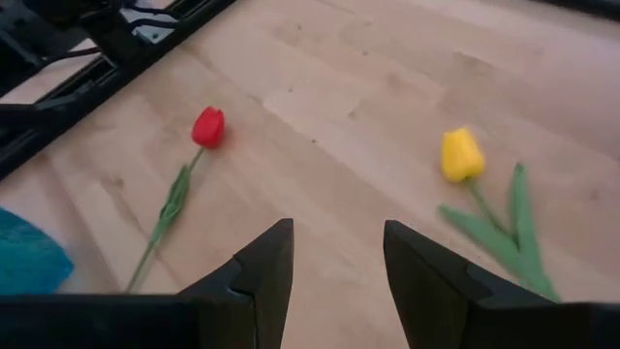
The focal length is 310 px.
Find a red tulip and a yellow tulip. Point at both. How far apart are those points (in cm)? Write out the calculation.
Red tulip: at (207, 126), depth ≈ 34.2 cm
Yellow tulip: at (461, 153), depth ≈ 25.8 cm
Gap in the image plane ≈ 24.0 cm
Depth gap = 34.2 − 25.8 = 8.4 cm
Distance = √(gap in the image plane² + depth gap²) = √(24.0² + 8.4²) = 25.4 cm
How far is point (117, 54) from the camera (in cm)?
43.3
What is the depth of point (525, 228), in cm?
24.7
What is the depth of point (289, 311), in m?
0.26
